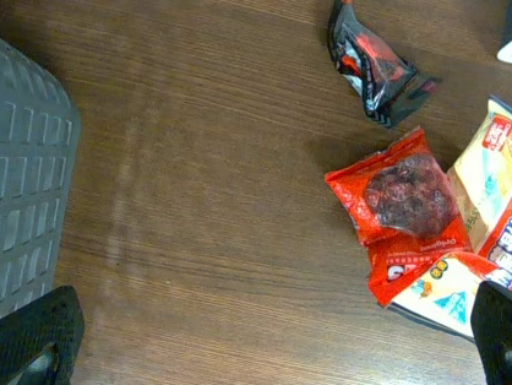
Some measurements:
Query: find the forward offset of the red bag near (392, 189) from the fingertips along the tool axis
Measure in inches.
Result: 9.1 inches.
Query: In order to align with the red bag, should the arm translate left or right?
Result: Right.
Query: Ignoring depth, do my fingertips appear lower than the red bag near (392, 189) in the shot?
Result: Yes.
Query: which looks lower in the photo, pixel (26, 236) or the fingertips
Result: The fingertips.
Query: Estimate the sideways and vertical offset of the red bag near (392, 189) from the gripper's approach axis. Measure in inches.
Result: Right by 3.9 inches; down by 3.9 inches.
